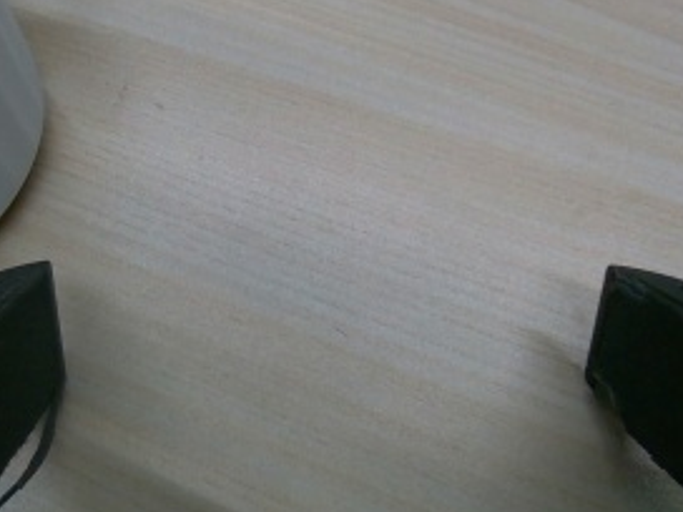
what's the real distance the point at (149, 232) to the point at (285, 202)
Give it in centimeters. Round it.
Around 3 cm.
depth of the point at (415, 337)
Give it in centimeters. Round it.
Around 10 cm.
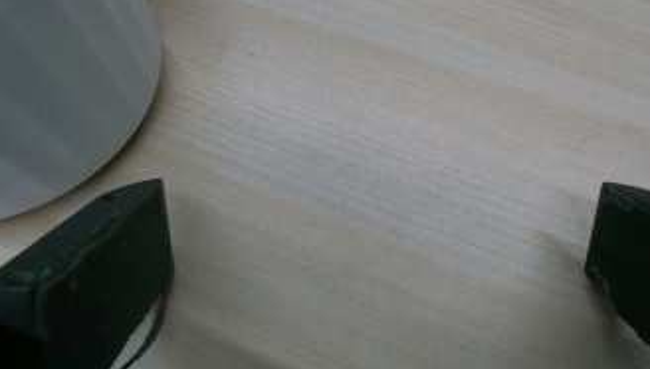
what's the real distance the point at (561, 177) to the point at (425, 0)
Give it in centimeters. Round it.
Around 7 cm.
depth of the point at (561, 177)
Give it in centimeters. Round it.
Around 11 cm.
